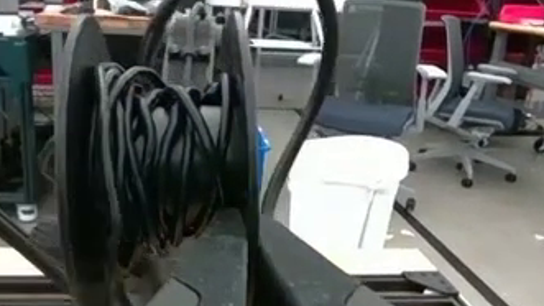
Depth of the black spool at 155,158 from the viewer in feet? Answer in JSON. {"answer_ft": 0.4}
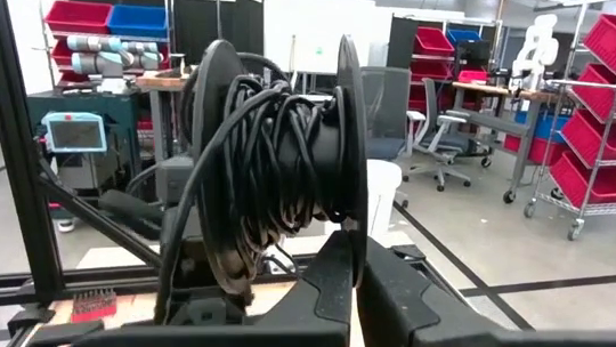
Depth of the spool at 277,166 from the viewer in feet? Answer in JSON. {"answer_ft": 0.4}
